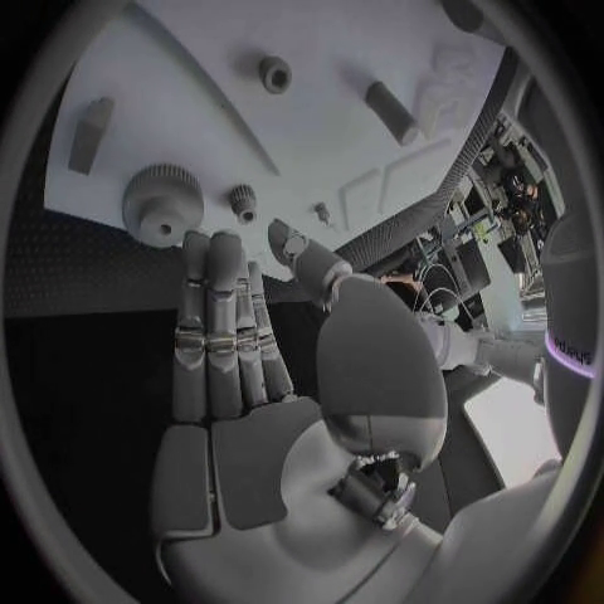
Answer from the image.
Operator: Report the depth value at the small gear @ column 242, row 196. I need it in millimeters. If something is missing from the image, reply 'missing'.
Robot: 120 millimeters
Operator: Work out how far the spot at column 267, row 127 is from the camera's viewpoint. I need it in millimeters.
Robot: 79 millimeters
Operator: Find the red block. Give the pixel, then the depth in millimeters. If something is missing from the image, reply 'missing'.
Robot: missing
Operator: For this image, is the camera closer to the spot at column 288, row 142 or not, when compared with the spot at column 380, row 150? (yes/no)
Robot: yes
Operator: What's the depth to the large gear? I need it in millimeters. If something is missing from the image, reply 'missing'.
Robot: 76 millimeters
